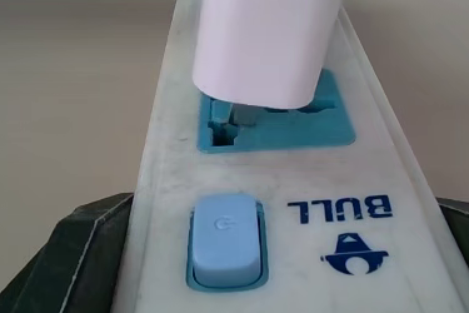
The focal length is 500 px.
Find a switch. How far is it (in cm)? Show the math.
Pixel: (226, 241)
Endpoints: (190, 241), (259, 241)
Apparent span = 259 - 190 = 69 px
Real span: about 1.1 cm
Depth = focal length * real span / apparent span = 500 * 1.1 / 69 = 8.0 cm
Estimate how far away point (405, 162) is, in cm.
9.4
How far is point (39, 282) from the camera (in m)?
0.065
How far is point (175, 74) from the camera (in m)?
0.125
